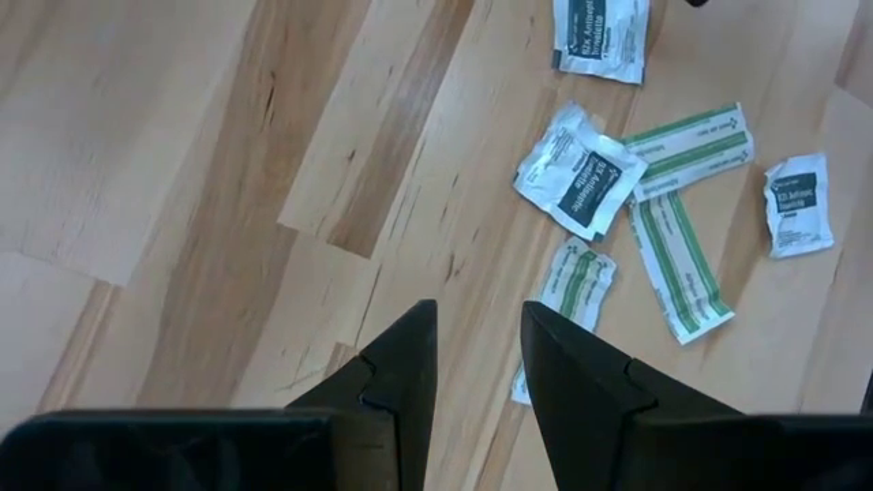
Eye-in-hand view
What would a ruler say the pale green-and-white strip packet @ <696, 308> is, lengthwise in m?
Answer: ~0.080m
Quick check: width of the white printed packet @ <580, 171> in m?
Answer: ~0.054m
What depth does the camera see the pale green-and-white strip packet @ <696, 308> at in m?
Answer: ~0.240m
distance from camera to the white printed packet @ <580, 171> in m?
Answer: ~0.223m
